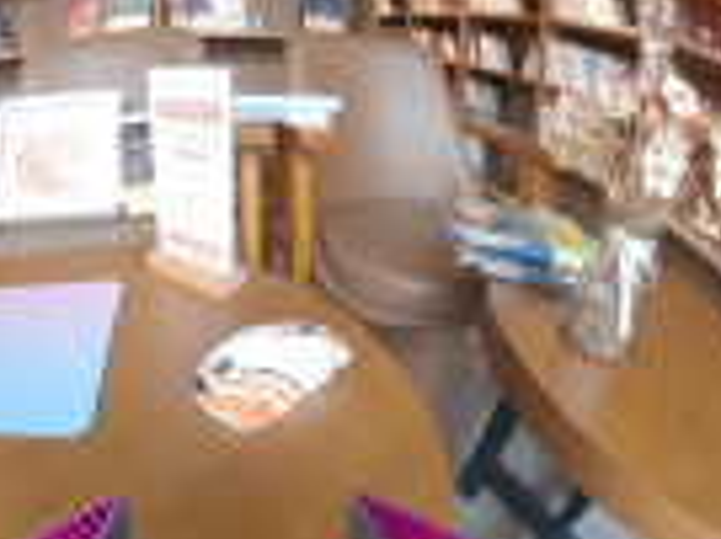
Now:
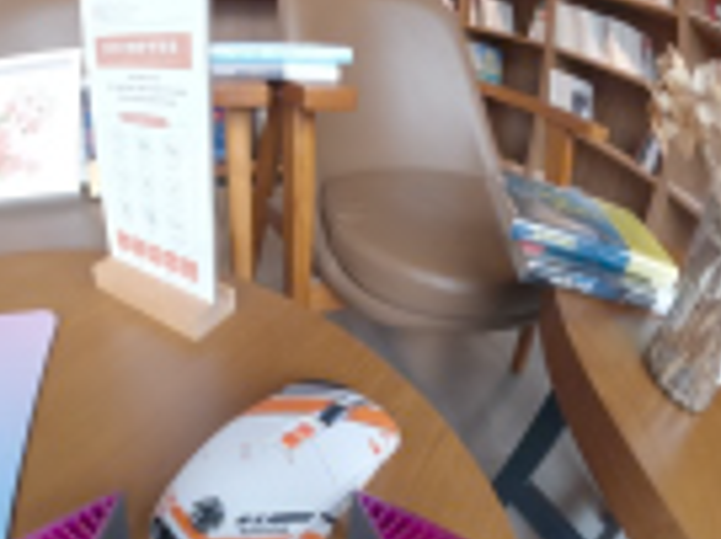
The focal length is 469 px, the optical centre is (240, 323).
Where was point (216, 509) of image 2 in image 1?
[231, 364]
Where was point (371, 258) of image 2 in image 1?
[354, 267]
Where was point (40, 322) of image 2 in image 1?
[110, 287]
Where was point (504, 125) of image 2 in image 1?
[501, 161]
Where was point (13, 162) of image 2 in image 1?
[60, 184]
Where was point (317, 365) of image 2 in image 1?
[298, 314]
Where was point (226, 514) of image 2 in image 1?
[237, 366]
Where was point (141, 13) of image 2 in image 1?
[190, 86]
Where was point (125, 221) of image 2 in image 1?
[172, 221]
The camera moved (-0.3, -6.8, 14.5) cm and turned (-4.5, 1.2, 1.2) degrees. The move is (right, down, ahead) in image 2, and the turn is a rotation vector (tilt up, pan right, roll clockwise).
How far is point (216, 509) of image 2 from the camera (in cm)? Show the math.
In image 1: (231, 364)
Lens distortion: too large to triangulate
Estimated depth ≈ 16.8 cm
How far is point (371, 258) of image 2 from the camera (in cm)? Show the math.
In image 1: (354, 267)
Lens distortion: small
With the camera's turn undone = (354, 267) rotated by (4.5, -1.2, -1.2) degrees = (343, 227)
Shift in y = 227 − 258 = -31 px
Pixels from centre = 227 − 323 = -96 px
Depth = (focal length × move down − pixels from centre × move ahead) / shift = (469 × (-6.8) − (-96) × 14.5) / (-31) = (-3189.2 − (-1392)) / (-31) = -1797.2 / (-31) = 58.0 cm
